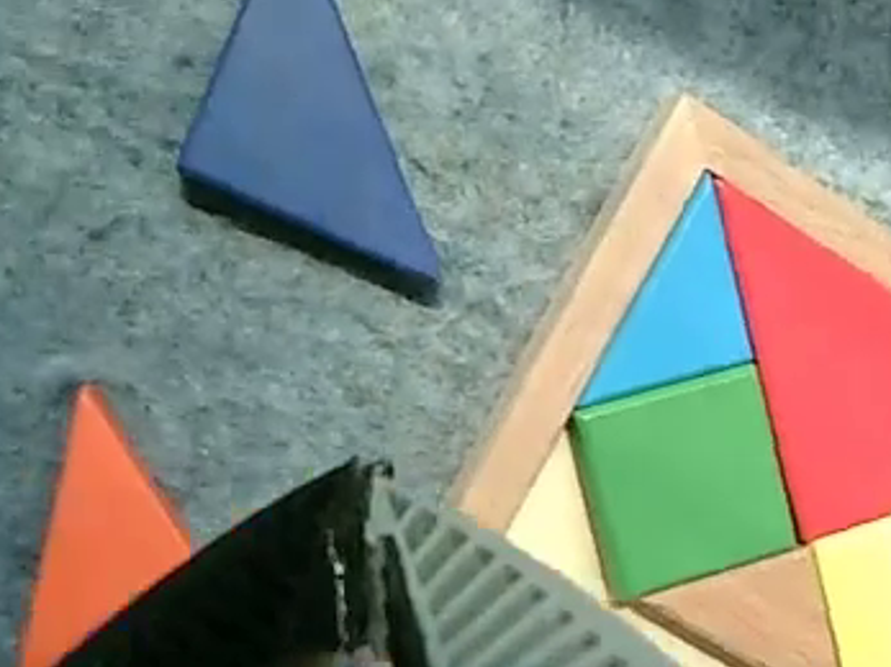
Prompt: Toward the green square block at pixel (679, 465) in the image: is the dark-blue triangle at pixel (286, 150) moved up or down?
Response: down

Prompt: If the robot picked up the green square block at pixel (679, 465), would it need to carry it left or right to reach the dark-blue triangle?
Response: left

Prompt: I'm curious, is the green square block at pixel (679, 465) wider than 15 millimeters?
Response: Yes.

